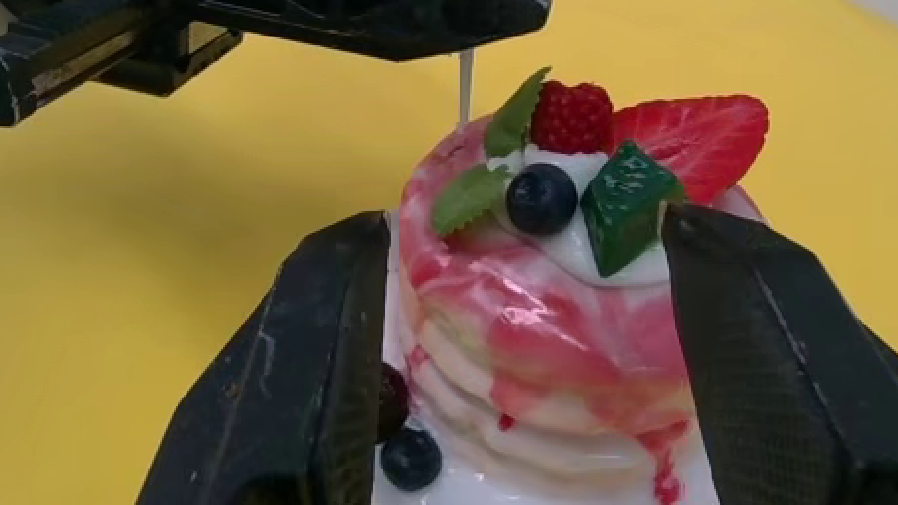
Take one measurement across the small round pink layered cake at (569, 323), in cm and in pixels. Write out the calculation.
Actual size ~ 9.1 cm
Opposite edges: (555, 490), (590, 86)
Size in pixels = sqrt((590 - 555)**2 + (490 - 86)**2) = 406 px
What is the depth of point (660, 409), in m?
0.159
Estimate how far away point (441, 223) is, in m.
0.161
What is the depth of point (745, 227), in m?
0.086
